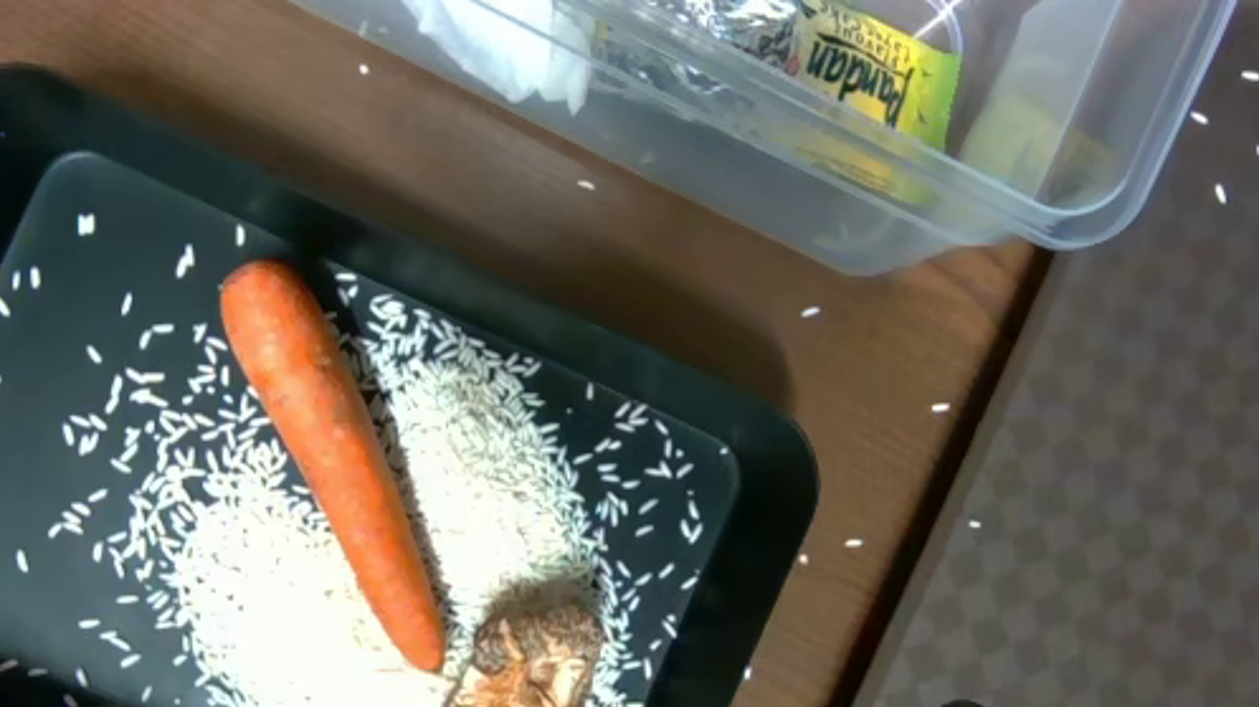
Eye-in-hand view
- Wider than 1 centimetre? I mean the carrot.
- Yes.
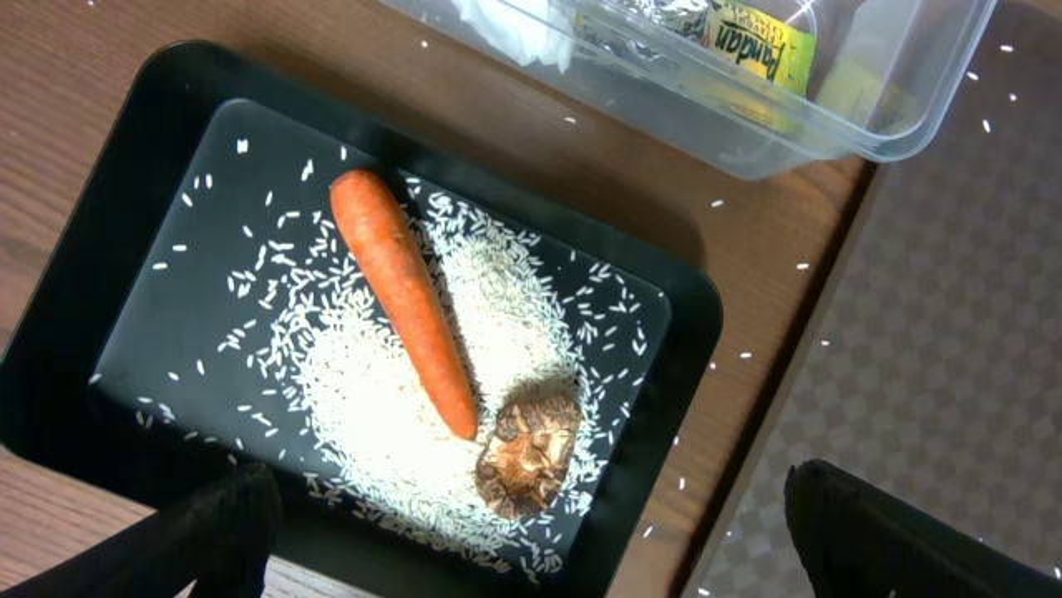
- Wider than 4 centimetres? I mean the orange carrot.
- No.
